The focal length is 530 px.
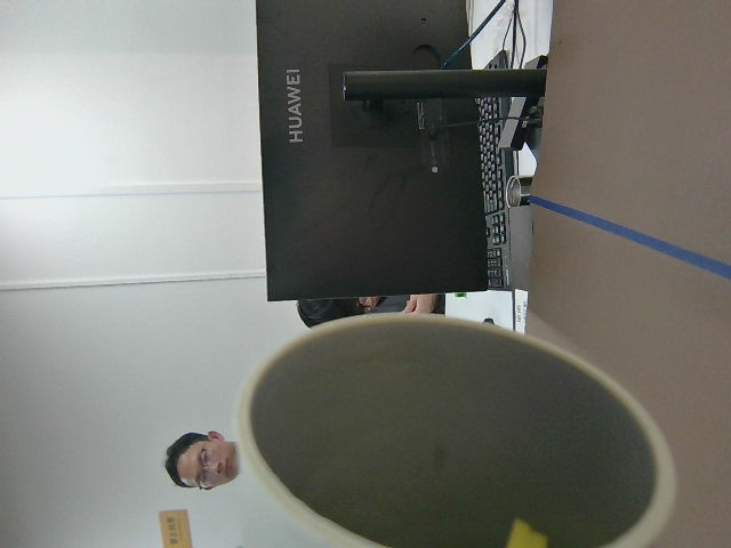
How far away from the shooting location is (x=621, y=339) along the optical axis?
0.511 m

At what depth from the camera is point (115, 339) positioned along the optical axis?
2.399 meters

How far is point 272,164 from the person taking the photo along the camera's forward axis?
2.342 ft

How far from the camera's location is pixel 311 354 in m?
0.132

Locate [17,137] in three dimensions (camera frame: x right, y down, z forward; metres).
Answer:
(-1.486, -0.574, 2.239)

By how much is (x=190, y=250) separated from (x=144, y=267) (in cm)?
21.4

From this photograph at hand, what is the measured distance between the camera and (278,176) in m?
0.714

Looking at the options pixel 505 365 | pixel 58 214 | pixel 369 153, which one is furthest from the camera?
pixel 58 214

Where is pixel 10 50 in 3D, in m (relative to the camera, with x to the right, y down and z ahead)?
(-1.490, -0.928, 2.196)

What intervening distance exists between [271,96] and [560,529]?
694 mm

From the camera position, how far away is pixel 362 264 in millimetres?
730

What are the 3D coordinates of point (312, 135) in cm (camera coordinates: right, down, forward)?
(-7.5, -18.9, 72.8)

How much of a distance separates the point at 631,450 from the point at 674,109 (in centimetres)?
41.2

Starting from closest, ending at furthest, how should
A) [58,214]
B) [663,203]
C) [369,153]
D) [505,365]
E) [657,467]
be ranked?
[657,467], [505,365], [663,203], [369,153], [58,214]

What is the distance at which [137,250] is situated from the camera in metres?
2.366

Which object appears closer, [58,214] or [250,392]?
[250,392]

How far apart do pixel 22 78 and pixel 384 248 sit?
223.0 centimetres

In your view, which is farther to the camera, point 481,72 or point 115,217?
point 115,217

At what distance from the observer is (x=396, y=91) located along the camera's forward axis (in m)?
0.682

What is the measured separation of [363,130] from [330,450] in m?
0.650

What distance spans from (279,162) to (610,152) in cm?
41.1

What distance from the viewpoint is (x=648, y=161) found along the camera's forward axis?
460mm

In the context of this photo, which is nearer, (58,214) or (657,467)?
(657,467)
